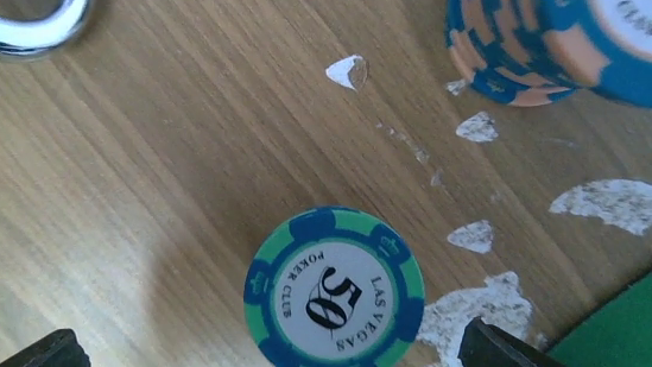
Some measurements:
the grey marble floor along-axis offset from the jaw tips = no grey marble floor in this image
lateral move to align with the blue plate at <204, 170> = no blue plate in view
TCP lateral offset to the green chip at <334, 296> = right 1.3 cm
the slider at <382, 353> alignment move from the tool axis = not in frame
